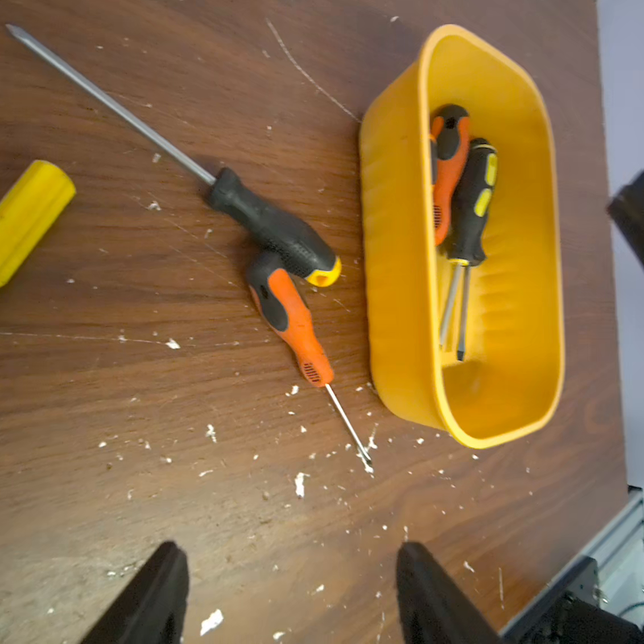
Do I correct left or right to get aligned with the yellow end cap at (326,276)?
right
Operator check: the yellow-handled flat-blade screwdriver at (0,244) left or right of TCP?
left
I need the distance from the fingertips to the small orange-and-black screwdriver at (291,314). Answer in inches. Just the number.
5.3
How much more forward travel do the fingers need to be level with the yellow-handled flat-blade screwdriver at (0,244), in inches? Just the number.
3.3
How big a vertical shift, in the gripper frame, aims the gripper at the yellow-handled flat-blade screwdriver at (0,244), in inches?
1.9 up
